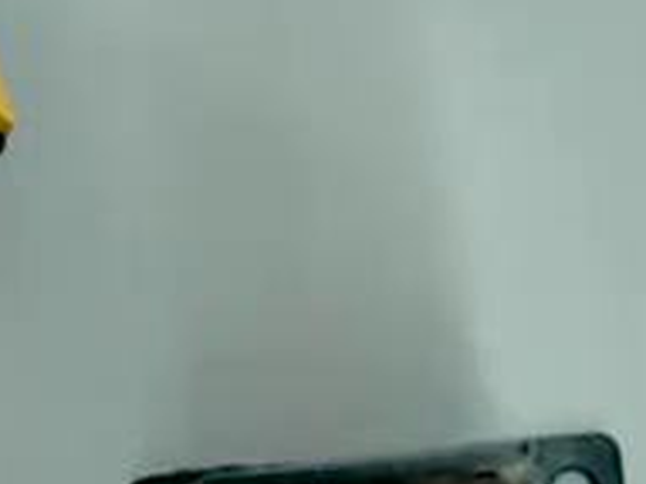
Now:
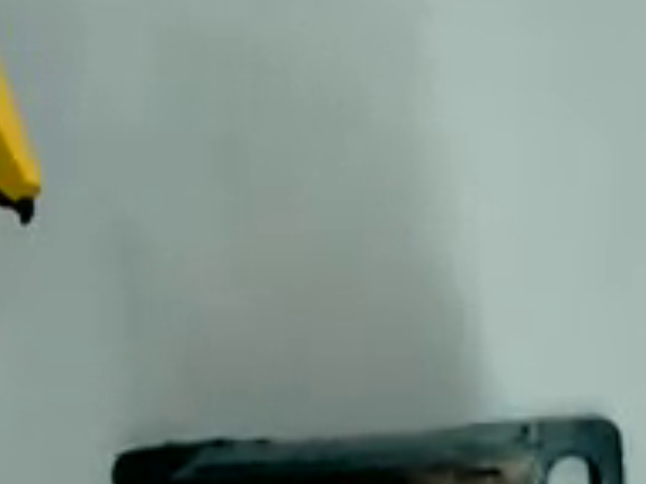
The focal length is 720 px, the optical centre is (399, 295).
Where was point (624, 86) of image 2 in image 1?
[606, 110]
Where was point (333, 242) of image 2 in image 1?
[332, 269]
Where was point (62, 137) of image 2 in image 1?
[74, 177]
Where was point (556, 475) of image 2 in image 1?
out of view
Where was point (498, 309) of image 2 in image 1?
[493, 328]
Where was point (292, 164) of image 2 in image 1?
[292, 197]
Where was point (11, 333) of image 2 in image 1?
[27, 364]
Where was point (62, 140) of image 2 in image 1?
[74, 181]
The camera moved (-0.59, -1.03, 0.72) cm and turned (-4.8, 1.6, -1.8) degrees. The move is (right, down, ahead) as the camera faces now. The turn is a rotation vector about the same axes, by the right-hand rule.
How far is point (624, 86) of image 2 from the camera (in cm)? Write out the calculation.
Same point in image 1: (606, 110)
Lens distortion: too large to triangulate
Depth ≈ 19.4 cm
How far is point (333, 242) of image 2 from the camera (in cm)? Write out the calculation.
Same point in image 1: (332, 269)
Lens distortion: small
Corrected for the turn = (332, 269) rotated by (4.8, -1.6, 1.8) degrees = (313, 206)
Parallax in y = 206 − 242 = -36 px
Pixels from centre = 206 − 295 = -89 px
Depth = (focal length × move down − pixels from centre × move ahead) / parallax = (720 × (-1.03) − (-89) × 0.72) / (-36) = (-741.6 − (-64.08)) / (-36) = -677.52 / (-36) = 18.8 cm
